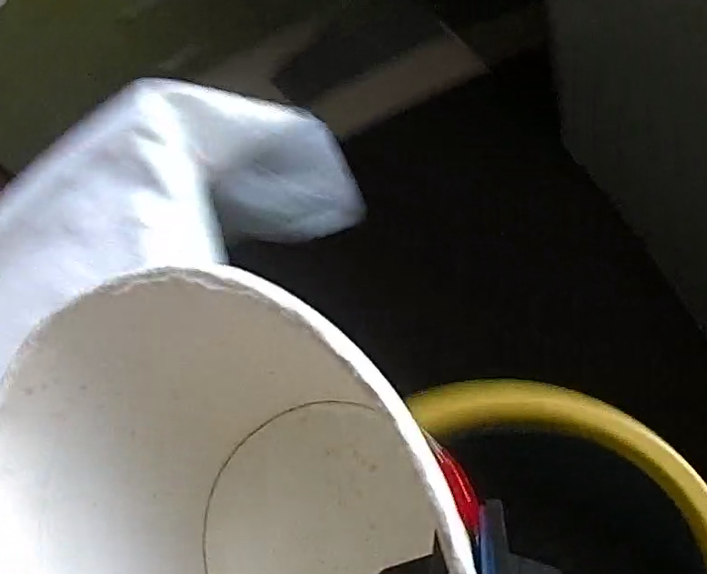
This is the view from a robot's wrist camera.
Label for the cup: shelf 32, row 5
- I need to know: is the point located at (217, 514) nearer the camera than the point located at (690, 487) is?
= Yes
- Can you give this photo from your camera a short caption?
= A view into an open cup, with a pale cloth-like shape behind it and a yellow curve to one side.
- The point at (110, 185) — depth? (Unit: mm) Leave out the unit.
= 377
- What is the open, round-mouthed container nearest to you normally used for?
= It looks like a cup, which is normally used for holding drinks.
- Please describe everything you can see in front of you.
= A pale cup fills the lower left, with its open mouth facing the camera and a few small specks inside. Behind it is a blurry whitish shape like cloth or a sleeve, and a curved yellow band and a shiny red patch are to the right of the cup. The background is mostly dark, with a greenish area at the top left.
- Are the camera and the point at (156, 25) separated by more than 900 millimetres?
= Yes
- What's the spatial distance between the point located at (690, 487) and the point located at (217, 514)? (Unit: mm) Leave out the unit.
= 195
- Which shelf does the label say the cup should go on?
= The label says the cup should go on shelf 32.
